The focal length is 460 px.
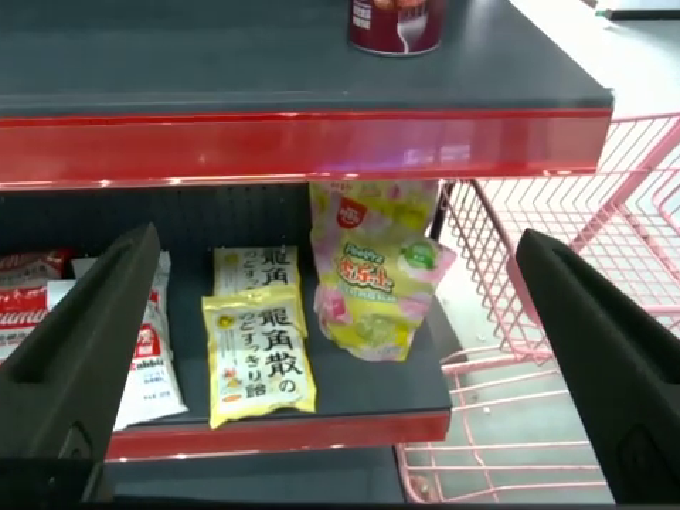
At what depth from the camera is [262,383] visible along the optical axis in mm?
545

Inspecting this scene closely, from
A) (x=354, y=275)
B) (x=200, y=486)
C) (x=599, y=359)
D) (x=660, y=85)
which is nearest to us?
(x=599, y=359)

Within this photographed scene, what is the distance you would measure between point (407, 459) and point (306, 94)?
81.1 cm

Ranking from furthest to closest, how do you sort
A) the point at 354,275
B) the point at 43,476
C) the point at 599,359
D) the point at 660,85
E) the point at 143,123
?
the point at 660,85, the point at 354,275, the point at 143,123, the point at 599,359, the point at 43,476

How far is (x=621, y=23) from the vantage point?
2.918 metres

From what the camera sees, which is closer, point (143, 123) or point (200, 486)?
point (143, 123)

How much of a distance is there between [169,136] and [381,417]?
42.8 cm

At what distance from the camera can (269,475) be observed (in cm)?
85.1

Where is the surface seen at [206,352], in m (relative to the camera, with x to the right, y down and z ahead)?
(-0.173, 0.124, 0.586)

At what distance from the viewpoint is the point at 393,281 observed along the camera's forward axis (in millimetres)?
528

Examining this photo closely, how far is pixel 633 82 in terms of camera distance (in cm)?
250.8

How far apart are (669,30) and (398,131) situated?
347.1 centimetres

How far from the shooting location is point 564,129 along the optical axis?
287 mm

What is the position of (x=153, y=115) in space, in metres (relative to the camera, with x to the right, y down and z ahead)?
(-0.103, -0.077, 0.250)

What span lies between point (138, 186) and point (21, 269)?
50.8 cm

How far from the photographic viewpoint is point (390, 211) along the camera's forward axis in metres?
0.621

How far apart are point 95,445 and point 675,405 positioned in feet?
0.329

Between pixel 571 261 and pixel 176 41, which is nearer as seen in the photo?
pixel 571 261

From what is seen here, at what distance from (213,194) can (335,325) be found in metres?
0.246

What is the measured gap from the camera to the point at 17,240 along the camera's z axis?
649 mm

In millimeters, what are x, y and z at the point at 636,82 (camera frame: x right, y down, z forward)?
(1511, -881, 2506)

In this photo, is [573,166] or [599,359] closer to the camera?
[599,359]

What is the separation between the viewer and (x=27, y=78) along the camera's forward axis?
0.265 meters
